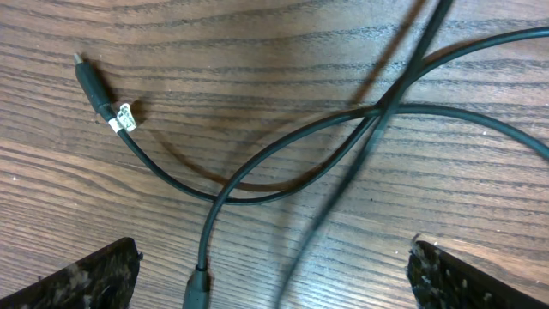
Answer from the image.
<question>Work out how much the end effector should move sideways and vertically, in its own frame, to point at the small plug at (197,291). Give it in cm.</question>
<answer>left 4.3 centimetres, then down 6.6 centimetres</answer>
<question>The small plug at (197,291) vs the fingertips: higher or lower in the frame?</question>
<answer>lower</answer>
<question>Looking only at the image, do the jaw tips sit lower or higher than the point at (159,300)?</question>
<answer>higher</answer>
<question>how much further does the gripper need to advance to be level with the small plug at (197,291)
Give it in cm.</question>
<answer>3.6 centimetres</answer>
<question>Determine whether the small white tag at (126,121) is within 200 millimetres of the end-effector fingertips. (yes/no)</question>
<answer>yes</answer>
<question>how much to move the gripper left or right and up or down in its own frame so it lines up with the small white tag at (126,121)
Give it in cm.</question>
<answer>left 6.7 centimetres, then up 3.0 centimetres</answer>
